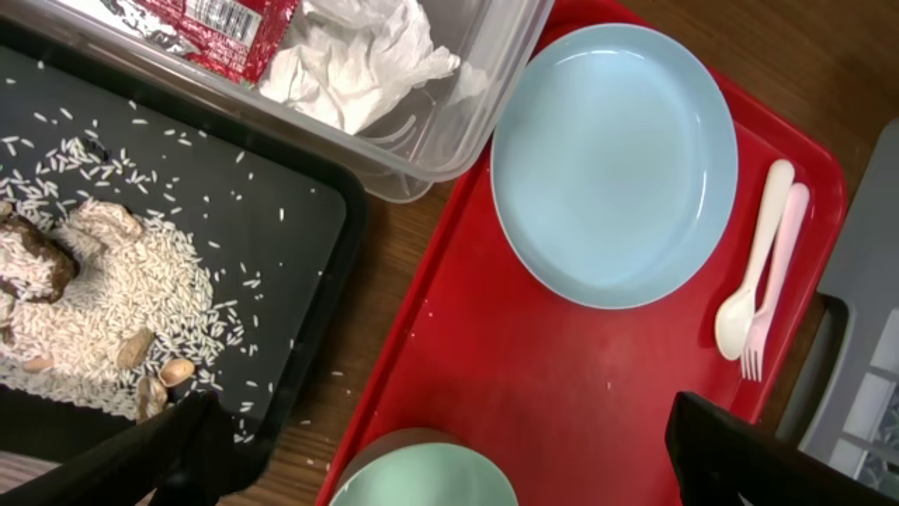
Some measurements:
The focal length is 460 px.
To center on the white utensil handle at column 781, row 173, the arm must translate right.
Projected onto the approach axis, the distance from the fingertips to the black tray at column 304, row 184 comes to 0.19 m.
For the fingertips to be even with the red wrapper, the arm must advance 0.18 m.
The Euclidean distance from the gripper fingertips to the white spoon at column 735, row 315 is 0.33 m.
To reach the red wrapper, the hand has to go left.
